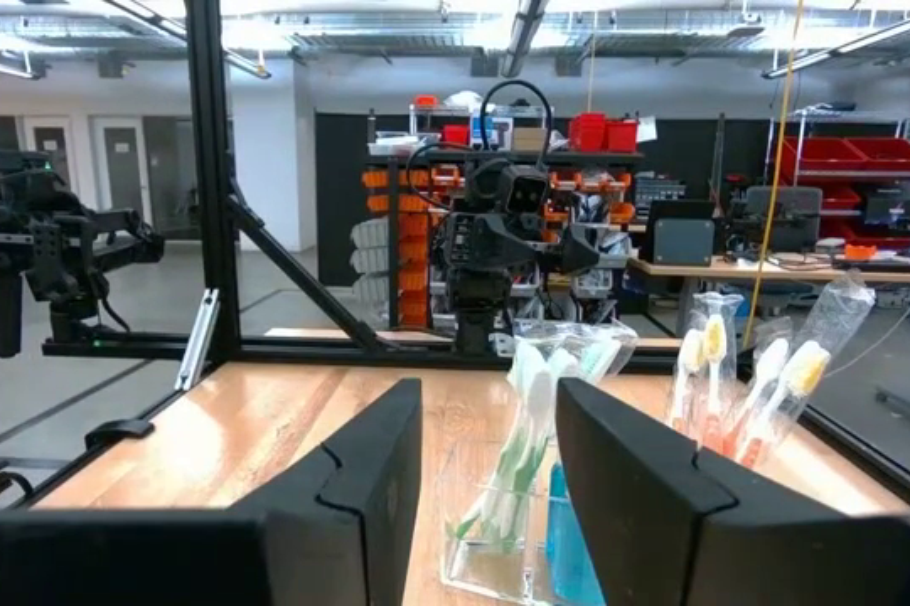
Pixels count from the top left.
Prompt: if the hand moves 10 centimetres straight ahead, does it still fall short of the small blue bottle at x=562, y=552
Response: Yes.

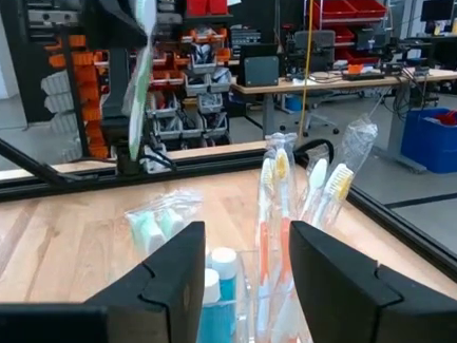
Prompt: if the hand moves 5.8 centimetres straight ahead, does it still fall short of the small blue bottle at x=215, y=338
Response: Yes.

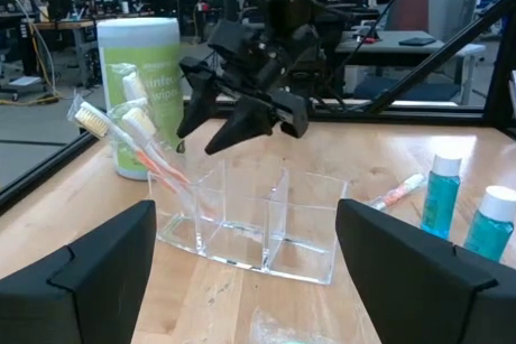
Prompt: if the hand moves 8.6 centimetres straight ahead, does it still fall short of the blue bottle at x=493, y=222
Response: Yes.

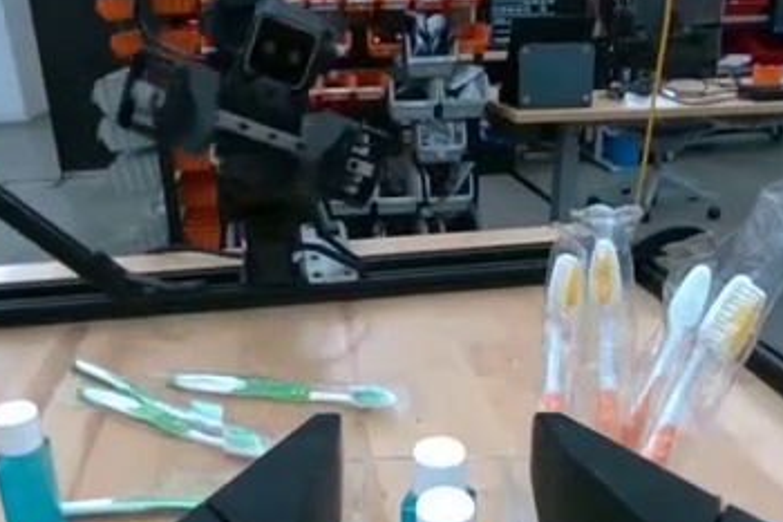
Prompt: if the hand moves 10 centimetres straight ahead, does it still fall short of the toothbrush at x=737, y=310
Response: Yes.

